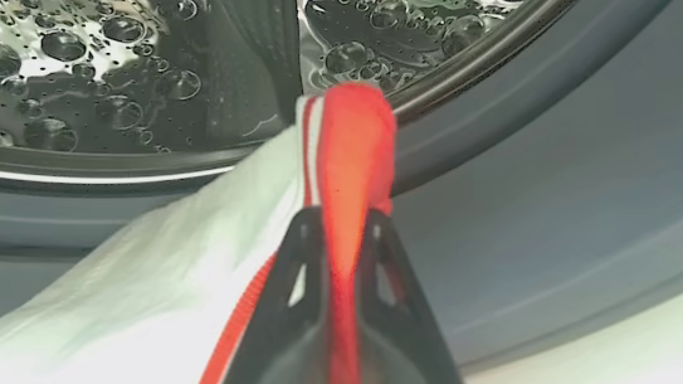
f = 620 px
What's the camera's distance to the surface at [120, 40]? roughly 39.4 centimetres
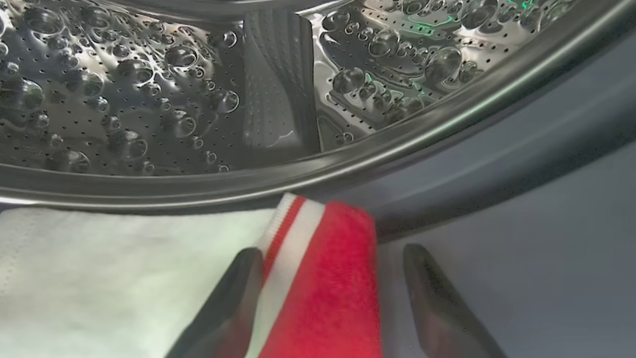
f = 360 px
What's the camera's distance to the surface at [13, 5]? roughly 28.7 centimetres
